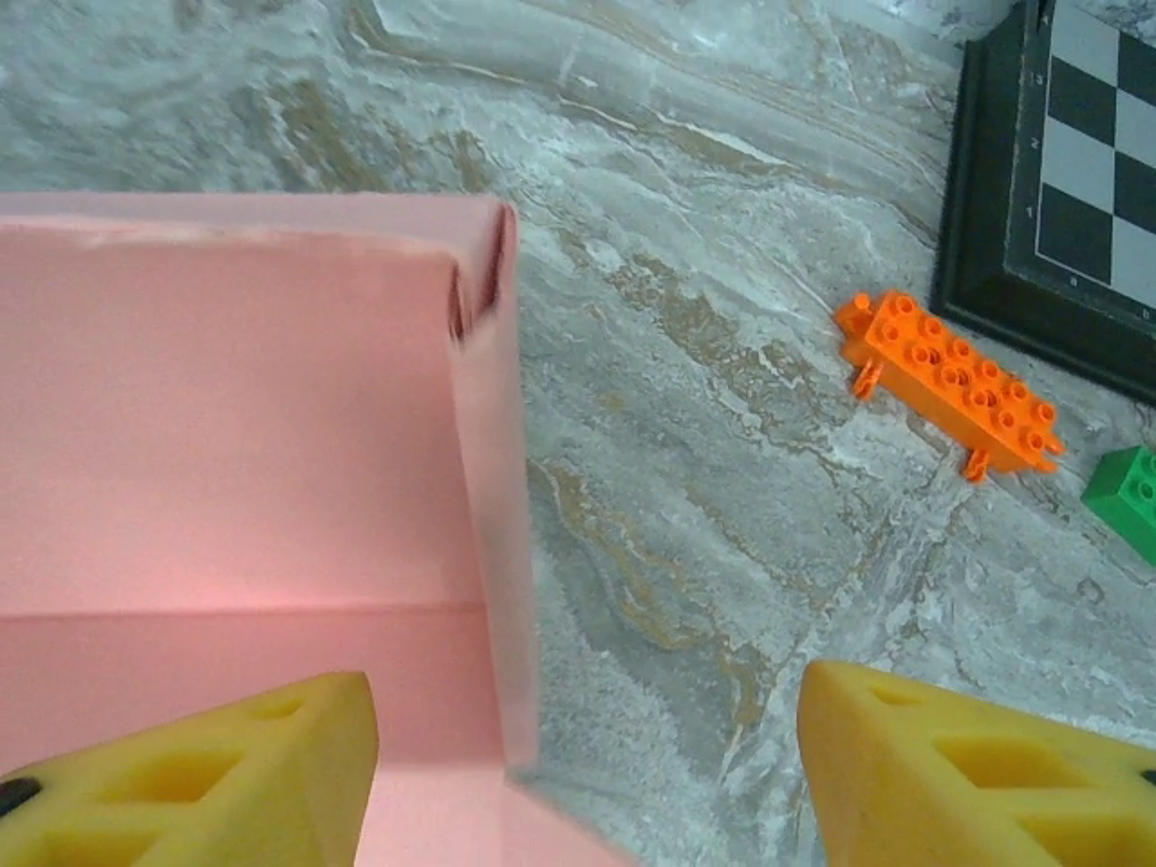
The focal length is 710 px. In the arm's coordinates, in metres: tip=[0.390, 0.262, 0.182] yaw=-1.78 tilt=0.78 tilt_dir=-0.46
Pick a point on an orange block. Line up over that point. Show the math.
Orange block: pixel (949, 383)
Spot straight below the gripper: (478, 675)
Error right in the image ≈ 0.196 m
Error up in the image ≈ 0.113 m
Image right, in the arm's axes = (cos(yaw), sin(yaw)) = (cos(-1.78), sin(-1.78)) = (-0.208, -0.978)
Image up, in the arm's axes = (-sin(yaw), cos(yaw)) = (0.978, -0.208)
Move = error right × image right + error up × image up = 0.196 × (-0.208, -0.978) + 0.113 × (0.978, -0.208) = (0.070, -0.215) m
Goal = tip + move = (0.390, 0.262) + (0.070, -0.215) = (0.460, 0.047) m
Distance to move = √(0.070² + (-0.215)²) = 0.226 m
Lined up to begin with (within 0.02 m)? 0.226 ≥ 0.02, so no
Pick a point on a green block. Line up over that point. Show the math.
Green block: pixel (1129, 497)
Spot straight below the gripper: (478, 675)
Error right in the image ≈ 0.288 m
Error up in the image ≈ 0.067 m
Image right, in the arm's axes = (cos(yaw), sin(yaw)) = (cos(-1.78), sin(-1.78)) = (-0.208, -0.978)
Image up, in the arm's axes = (-sin(yaw), cos(yaw)) = (0.978, -0.208)
Move = error right × image right + error up × image up = 0.288 × (-0.208, -0.978) + 0.067 × (0.978, -0.208) = (0.006, -0.296) m
Goal = tip + move = (0.390, 0.262) + (0.006, -0.296) = (0.396, -0.034) m
Distance to move = √(0.006² + (-0.296)²) = 0.296 m
Lined up to begin with (within 0.02 m)? 0.296 ≥ 0.02, so no
